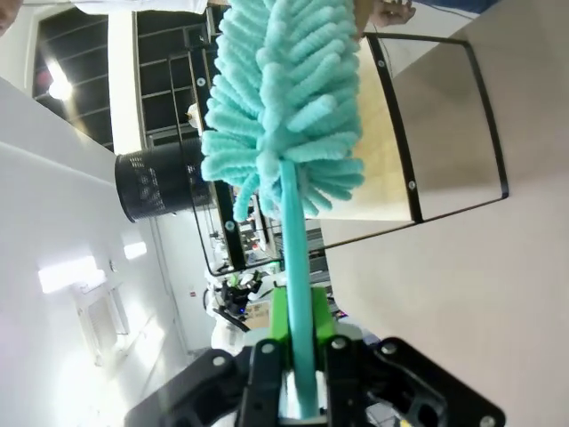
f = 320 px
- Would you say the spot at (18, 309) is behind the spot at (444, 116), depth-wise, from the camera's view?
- Yes
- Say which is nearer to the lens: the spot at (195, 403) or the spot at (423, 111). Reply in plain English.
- It looks like the spot at (195, 403) is nearer.
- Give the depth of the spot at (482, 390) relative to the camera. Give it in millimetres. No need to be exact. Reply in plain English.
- It's about 412 mm away.
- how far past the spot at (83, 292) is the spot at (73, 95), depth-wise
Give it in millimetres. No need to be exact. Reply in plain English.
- Depth difference is 2243 mm.
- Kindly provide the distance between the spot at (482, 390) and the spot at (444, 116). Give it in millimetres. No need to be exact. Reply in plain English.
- Just about 451 mm.
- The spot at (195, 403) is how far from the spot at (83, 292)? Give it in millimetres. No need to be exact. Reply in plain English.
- approx 3035 mm
